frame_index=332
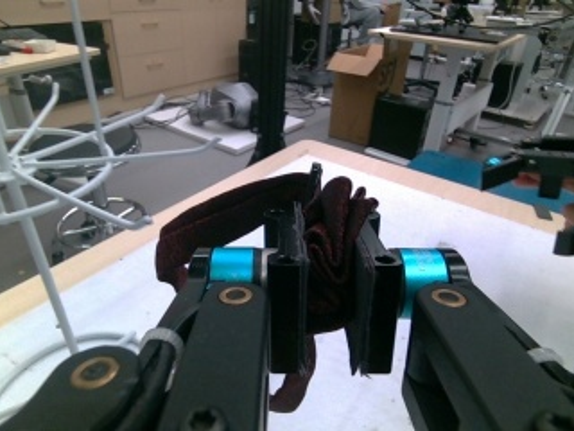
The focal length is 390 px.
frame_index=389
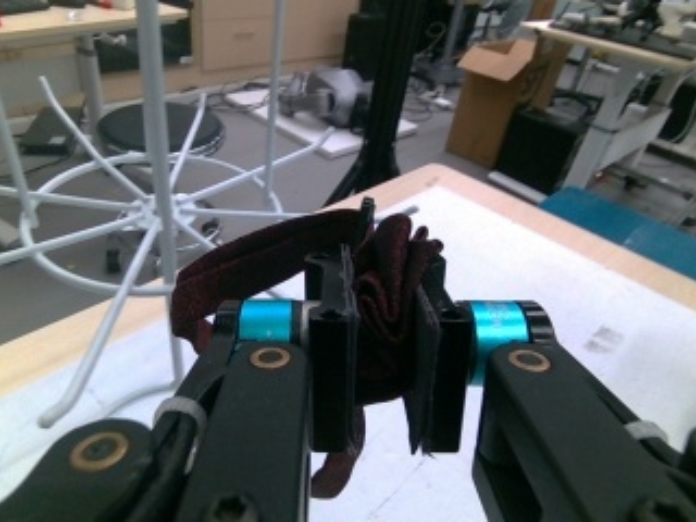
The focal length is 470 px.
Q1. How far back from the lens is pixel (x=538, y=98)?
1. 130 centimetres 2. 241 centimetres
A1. 2

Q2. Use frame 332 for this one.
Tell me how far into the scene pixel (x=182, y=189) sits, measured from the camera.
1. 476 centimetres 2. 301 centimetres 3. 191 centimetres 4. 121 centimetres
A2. 3

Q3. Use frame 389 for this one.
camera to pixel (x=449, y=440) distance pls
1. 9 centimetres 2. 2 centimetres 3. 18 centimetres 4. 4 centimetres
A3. 1

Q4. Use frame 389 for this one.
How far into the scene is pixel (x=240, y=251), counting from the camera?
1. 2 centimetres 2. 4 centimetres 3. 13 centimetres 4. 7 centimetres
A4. 3

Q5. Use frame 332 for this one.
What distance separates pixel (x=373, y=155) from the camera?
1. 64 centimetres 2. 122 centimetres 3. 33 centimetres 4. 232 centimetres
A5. 4

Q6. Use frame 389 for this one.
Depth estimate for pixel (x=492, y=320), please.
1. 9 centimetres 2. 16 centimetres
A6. 1

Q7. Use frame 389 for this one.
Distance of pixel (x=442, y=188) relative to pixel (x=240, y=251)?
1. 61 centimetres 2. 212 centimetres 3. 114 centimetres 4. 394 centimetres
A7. 1

